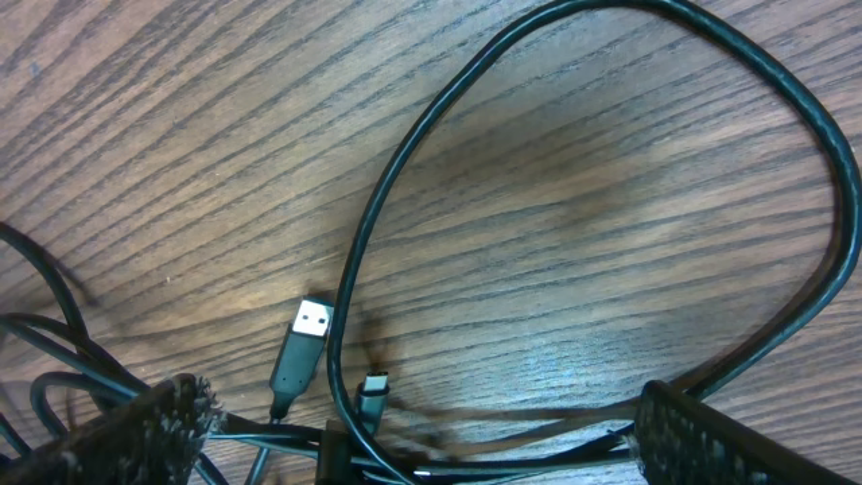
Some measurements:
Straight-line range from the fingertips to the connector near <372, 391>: 0.071 m.
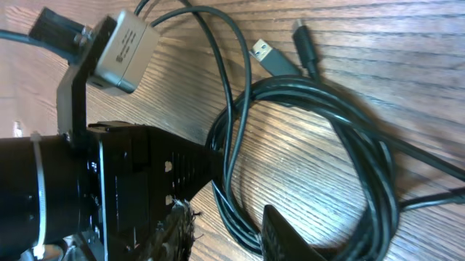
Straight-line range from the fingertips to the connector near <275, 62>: 0.104 m.
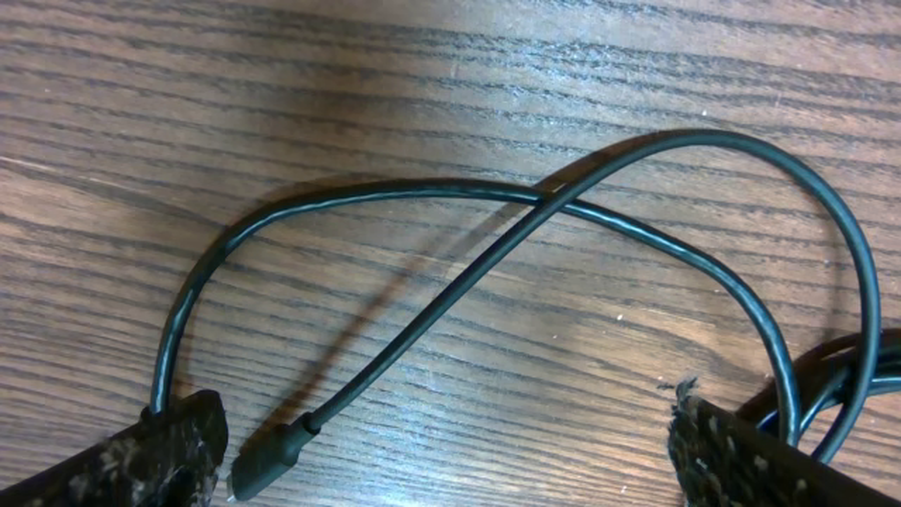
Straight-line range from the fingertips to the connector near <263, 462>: 0.068 m.
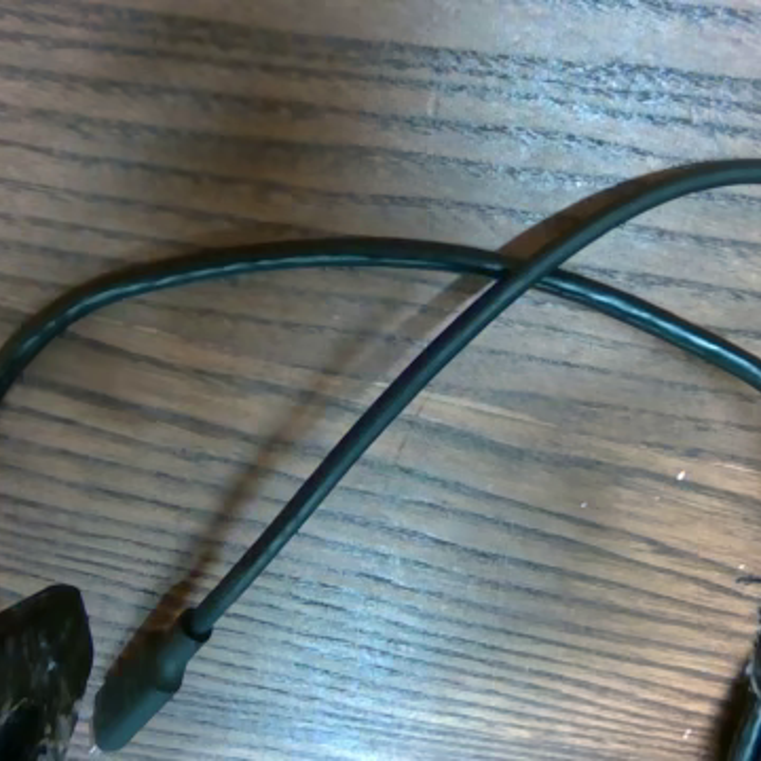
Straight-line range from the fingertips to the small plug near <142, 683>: 0.060 m.
